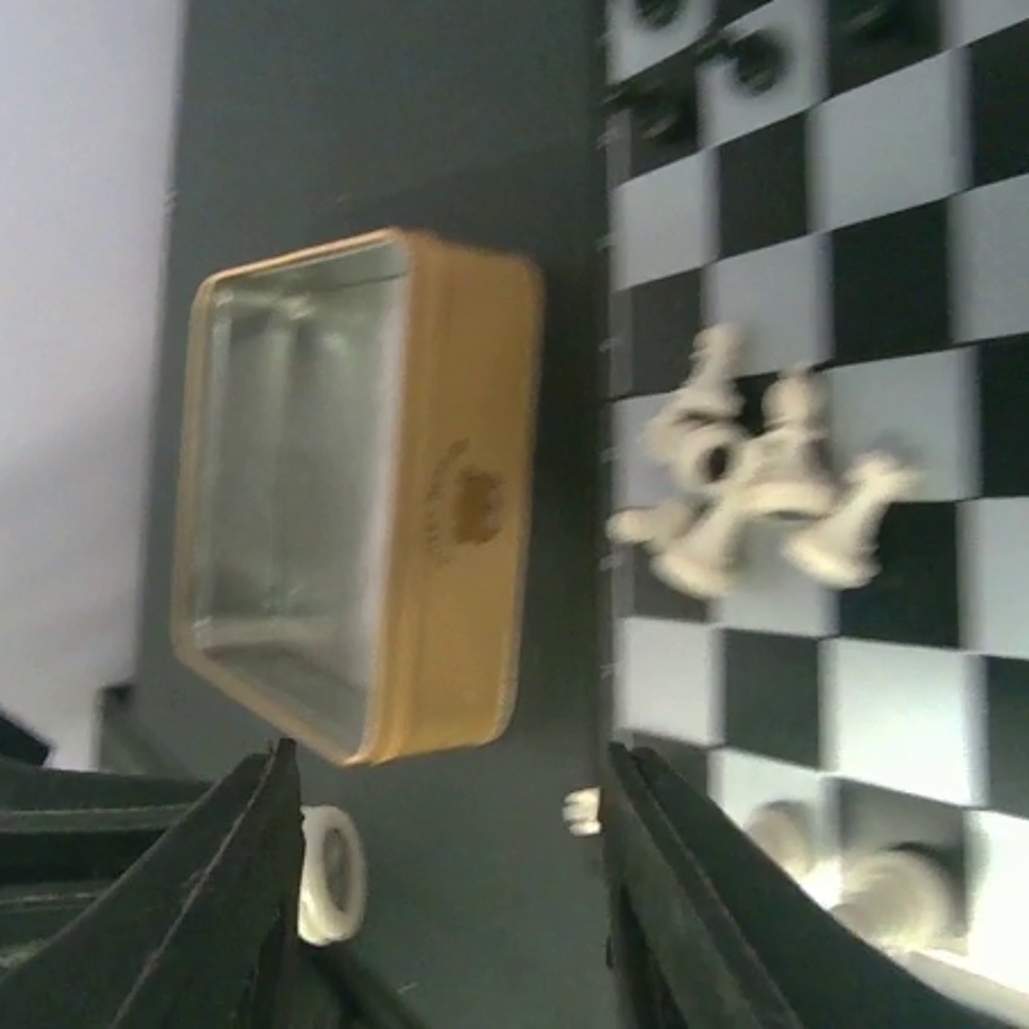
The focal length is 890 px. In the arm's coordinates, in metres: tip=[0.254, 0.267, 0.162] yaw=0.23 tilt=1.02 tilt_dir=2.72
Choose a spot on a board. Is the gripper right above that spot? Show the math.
Board: pixel (921, 221)
Where the gripper would land: (995, 687)
Offset right in the image ≈ -0.009 m
Offset up in the image ≈ 0.100 m
Image right, in the arm's axes = (cos(yaw), sin(yaw)) = (cos(0.23), sin(0.23)) = (0.974, 0.228)
Image up, in the arm's axes = (-sin(yaw), cos(yaw)) = (-0.228, 0.974)
Move = offset right × image right + offset up × image up = -0.009 × (0.974, 0.228) + 0.100 × (-0.228, 0.974) = (-0.032, 0.095) m
New position = tip + move = (0.254, 0.267) + (-0.032, 0.095) = (0.222, 0.362) m
Length of the move = √((-0.032)² + 0.095²) = 0.100 m
Lined up (within 0.02 m)? 0.100 ≥ 0.02, so no
